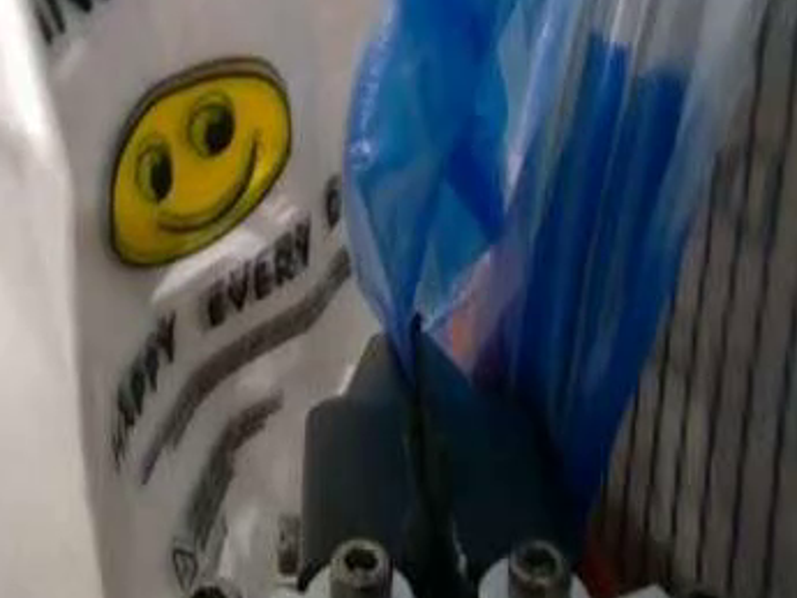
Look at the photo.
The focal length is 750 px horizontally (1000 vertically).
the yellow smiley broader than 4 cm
Yep
